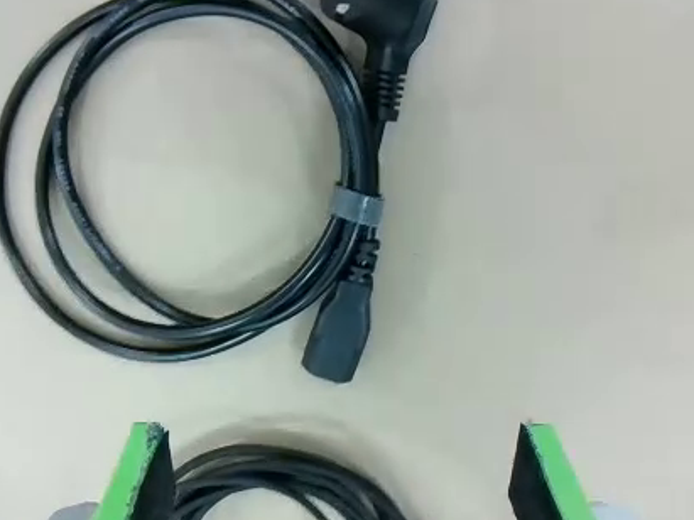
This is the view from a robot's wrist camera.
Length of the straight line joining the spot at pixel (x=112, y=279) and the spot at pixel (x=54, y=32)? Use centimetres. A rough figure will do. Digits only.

11

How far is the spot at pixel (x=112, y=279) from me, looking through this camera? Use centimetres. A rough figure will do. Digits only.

25

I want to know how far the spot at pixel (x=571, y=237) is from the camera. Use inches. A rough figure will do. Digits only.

10

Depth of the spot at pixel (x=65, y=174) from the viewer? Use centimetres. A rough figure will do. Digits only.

23

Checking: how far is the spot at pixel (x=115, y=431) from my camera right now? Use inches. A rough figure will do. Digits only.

10

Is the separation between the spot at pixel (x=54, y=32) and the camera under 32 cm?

yes

